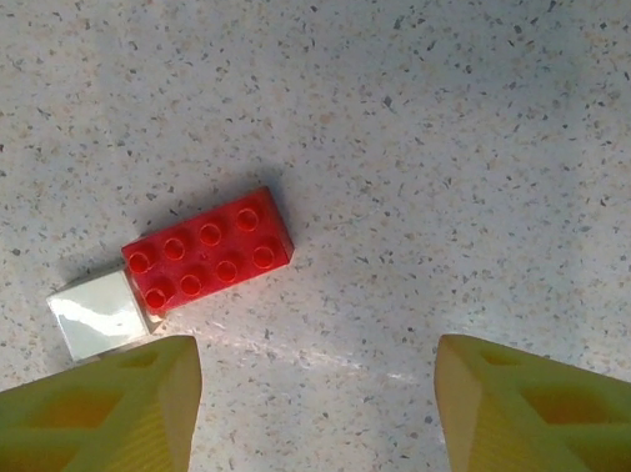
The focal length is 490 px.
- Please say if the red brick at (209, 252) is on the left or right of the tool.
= left
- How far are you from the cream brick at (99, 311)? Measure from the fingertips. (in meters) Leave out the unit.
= 0.149
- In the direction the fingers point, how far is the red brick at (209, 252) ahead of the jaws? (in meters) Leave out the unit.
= 0.096
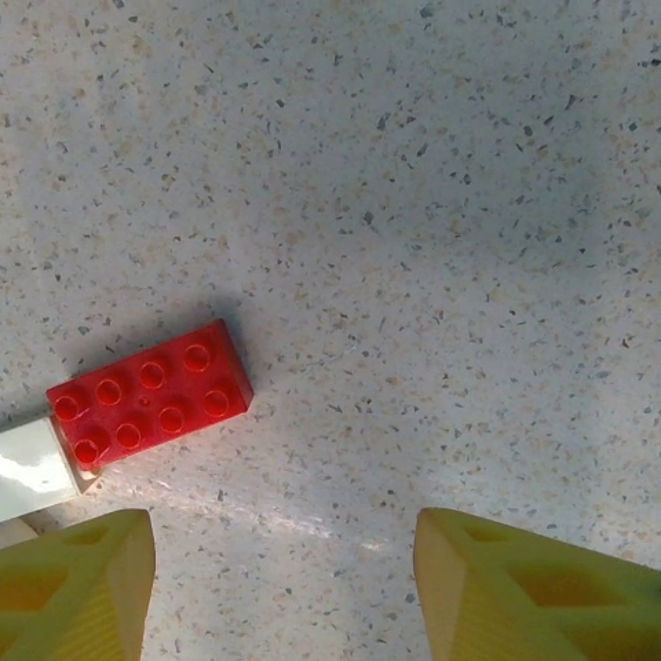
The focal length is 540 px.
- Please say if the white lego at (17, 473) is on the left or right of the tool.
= left
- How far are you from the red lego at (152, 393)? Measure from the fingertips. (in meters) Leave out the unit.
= 0.099
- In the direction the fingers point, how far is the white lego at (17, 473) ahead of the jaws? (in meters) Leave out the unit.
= 0.083
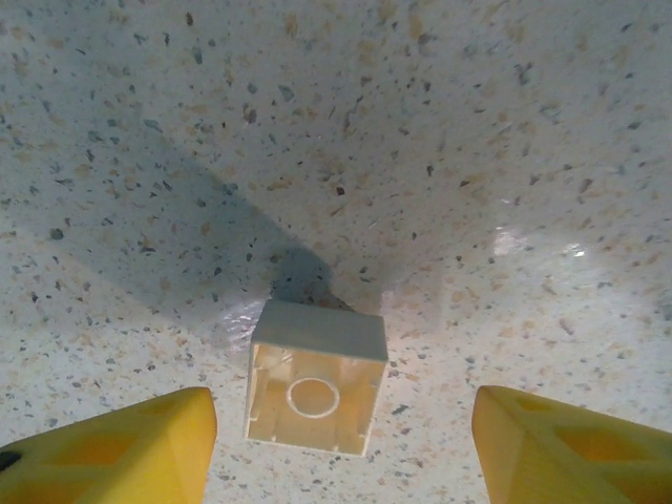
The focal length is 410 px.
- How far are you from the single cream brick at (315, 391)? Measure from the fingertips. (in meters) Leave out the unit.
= 0.009
